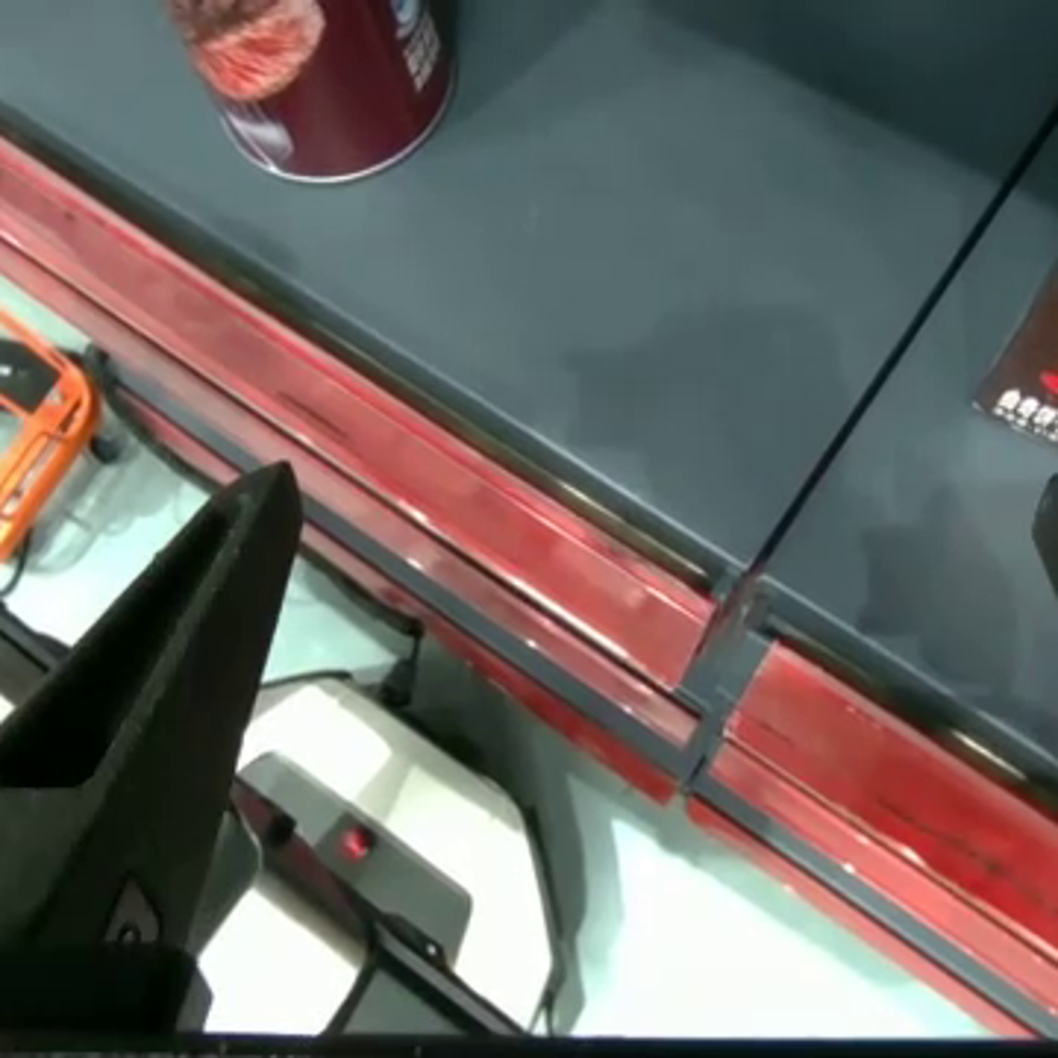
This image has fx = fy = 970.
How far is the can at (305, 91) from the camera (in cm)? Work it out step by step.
Real size ~ 6.1 cm
Endpoints: (213, 91), (451, 91)
Size in pixels = 451 - 213 = 238 px
Depth = focal length * real size / size in pixels = 970 * 6.1 / 238 = 24.9 cm
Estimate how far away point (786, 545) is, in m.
0.23
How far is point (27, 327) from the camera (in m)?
1.25
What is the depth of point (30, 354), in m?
1.25
